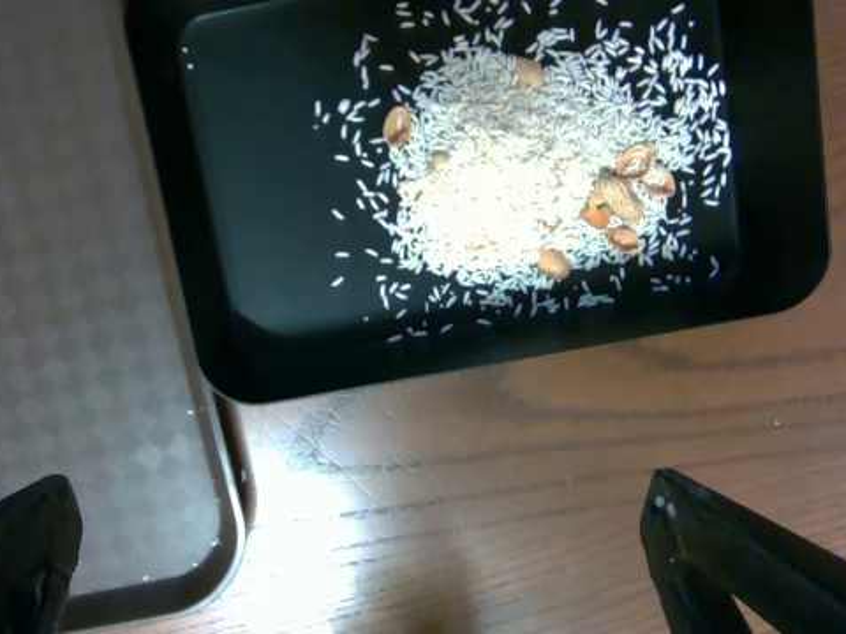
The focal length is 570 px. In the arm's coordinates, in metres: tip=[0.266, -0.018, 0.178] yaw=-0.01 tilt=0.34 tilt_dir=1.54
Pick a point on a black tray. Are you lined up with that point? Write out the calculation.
Black tray: pixel (254, 182)
Going straight down, the gripper lands at: (348, 351)
Error right in the image: about -0.045 m
Error up in the image: about 0.082 m
Image right, in the arm's axes = (cos(yaw), sin(yaw)) = (cos(-0.01), sin(-0.01)) = (1.000, -0.010)
Image up, in the arm's axes = (-sin(yaw), cos(yaw)) = (0.010, 1.000)
Move = error right * image right + error up * image up = -0.045 * (1.000, -0.010) + 0.082 * (0.010, 1.000) = (-0.044, 0.082) m
Goal = tip + move = (0.266, -0.018) + (-0.044, 0.082) = (0.222, 0.064) m
Length of the move = sqrt((-0.044)^2 + 0.082^2) = 0.093 m
Lined up (within 0.02 m)? 0.093 >= 0.02, so no
